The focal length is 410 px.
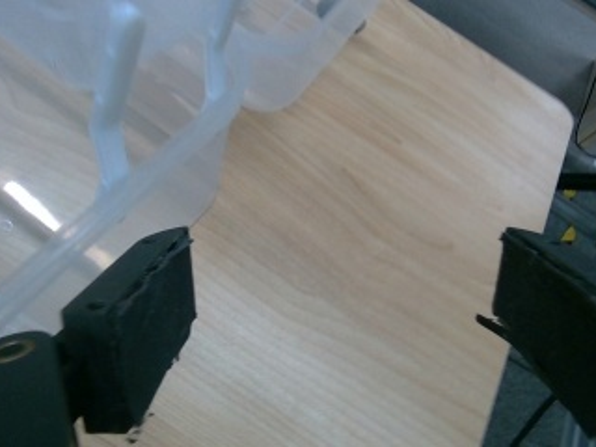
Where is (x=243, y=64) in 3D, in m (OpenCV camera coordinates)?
(-0.040, -0.115, 0.293)

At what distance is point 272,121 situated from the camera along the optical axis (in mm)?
304

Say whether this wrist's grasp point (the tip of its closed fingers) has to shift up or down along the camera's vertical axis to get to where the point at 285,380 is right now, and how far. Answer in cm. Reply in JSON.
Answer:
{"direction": "down", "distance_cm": 8.1}

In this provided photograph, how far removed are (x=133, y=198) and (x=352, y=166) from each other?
15.4 centimetres

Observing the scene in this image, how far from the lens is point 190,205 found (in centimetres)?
25.7

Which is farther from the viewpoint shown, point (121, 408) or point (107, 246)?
point (107, 246)

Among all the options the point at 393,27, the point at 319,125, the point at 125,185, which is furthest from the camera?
the point at 393,27

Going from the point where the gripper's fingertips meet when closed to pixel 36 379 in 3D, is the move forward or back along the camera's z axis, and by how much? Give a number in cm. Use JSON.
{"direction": "back", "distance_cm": 5.6}

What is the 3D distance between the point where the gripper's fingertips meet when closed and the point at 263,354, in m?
0.137

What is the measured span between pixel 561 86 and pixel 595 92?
0.647 ft

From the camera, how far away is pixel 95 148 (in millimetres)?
255

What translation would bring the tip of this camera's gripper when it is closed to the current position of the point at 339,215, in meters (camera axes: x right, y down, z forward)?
(0.017, -0.012, 0.170)

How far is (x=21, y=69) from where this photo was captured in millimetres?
270

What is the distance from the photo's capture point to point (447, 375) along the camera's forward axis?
0.249 metres

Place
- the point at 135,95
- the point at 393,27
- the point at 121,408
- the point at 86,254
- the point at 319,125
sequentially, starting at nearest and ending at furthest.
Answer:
the point at 121,408 → the point at 86,254 → the point at 135,95 → the point at 319,125 → the point at 393,27

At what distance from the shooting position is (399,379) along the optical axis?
0.790 feet

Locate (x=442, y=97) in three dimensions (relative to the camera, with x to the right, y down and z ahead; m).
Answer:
(0.132, -0.115, 0.365)

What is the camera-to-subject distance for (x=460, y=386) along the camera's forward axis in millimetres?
248

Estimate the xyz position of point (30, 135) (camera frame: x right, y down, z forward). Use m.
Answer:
(-0.164, -0.054, 0.251)

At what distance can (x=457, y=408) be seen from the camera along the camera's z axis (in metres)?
0.241

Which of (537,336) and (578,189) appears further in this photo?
(578,189)

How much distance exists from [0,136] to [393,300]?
0.262 metres

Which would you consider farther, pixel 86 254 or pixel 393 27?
pixel 393 27

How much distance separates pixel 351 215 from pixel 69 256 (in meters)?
0.174

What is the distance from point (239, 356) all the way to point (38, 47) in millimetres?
250

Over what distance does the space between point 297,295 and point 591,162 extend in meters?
1.567

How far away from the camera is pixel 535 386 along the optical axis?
99.9cm
